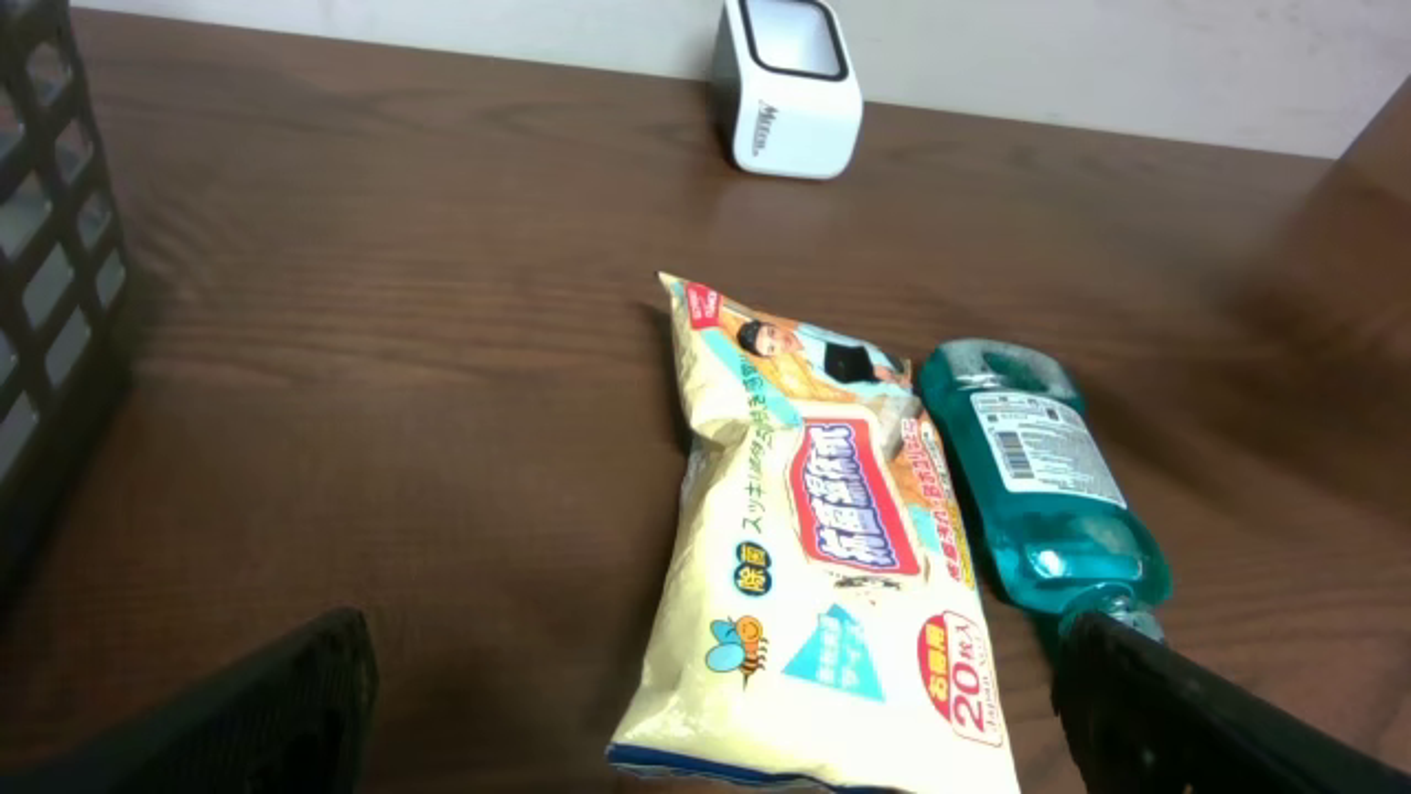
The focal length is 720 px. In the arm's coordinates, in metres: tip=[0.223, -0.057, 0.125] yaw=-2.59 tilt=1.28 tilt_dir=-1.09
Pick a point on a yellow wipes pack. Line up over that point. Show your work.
Yellow wipes pack: at (821, 664)
Spot straight below the gripper: below the picture
Error right in the picture ≈ 0.052 m
Error up in the picture ≈ 0.046 m
Picture right, in the arm's axes = (cos(yaw), sin(yaw)) = (cos(-2.59), sin(-2.59)) = (-0.852, -0.524)
Picture up, in the arm's axes = (-sin(yaw), cos(yaw)) = (0.524, -0.852)
Move = error right · picture right + error up · picture up = 0.052 · (-0.852, -0.524) + 0.046 · (0.524, -0.852) = (-0.020, -0.066) m
New position = tip + move = (0.223, -0.057) + (-0.020, -0.066) = (0.203, -0.123) m
Length of the move = √((-0.020)² + (-0.066)²) = 0.069 m
Already lined up (within 0.02 m)? 0.069 ≥ 0.02, so no
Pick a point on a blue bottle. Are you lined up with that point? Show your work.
Blue bottle: at (1074, 552)
Spot straight below the gripper: below the picture
Error right in the picture ≈ 0.163 m
Error up in the picture ≈ 0.108 m
Picture right, in the arm's axes = (cos(yaw), sin(yaw)) = (cos(-2.59), sin(-2.59)) = (-0.852, -0.524)
Picture up, in the arm's axes = (-sin(yaw), cos(yaw)) = (0.524, -0.852)
Move = error right · picture right + error up · picture up = 0.163 · (-0.852, -0.524) + 0.108 · (0.524, -0.852) = (-0.082, -0.177) m
New position = tip + move = (0.223, -0.057) + (-0.082, -0.177) = (0.141, -0.234) m
Length of the move = √((-0.082)² + (-0.177)²) = 0.195 m
Lined up (within 0.02 m)? 0.195 ≥ 0.02, so no
